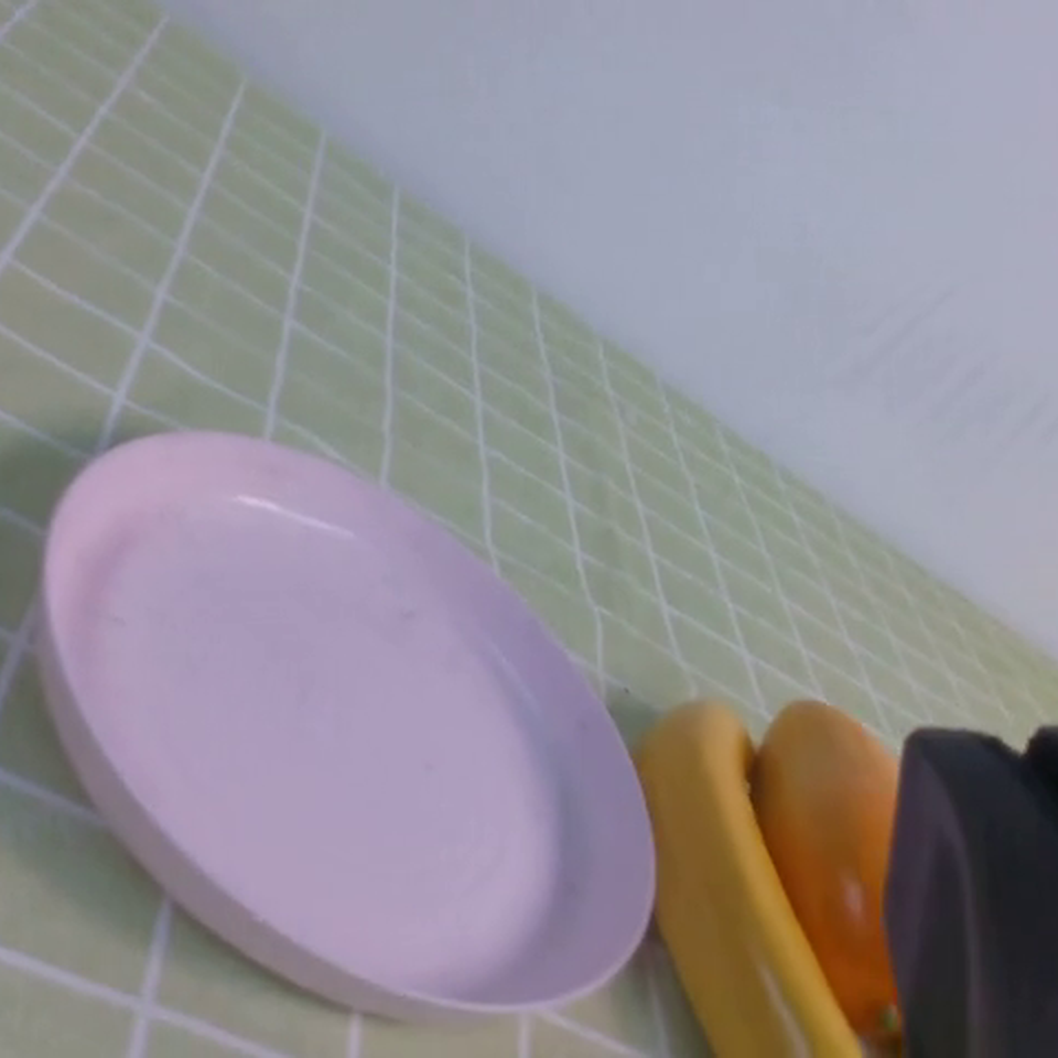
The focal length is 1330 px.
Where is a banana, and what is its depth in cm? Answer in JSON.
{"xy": [719, 884], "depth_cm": 35.6}
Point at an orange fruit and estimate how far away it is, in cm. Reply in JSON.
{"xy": [823, 847], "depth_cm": 37.4}
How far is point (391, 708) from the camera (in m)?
0.375
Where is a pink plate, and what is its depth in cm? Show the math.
Location: (322, 715)
Endpoints: (65, 492), (607, 980)
Span in the image = sqrt((607 - 65)^2 + (980 - 492)^2) = 729 px
Physical span: about 17.5 cm
Distance = focal length * physical span / span in the image = 1330 * 17.5 / 729 = 31.9 cm
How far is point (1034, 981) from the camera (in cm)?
7.1
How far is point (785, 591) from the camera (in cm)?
66.8
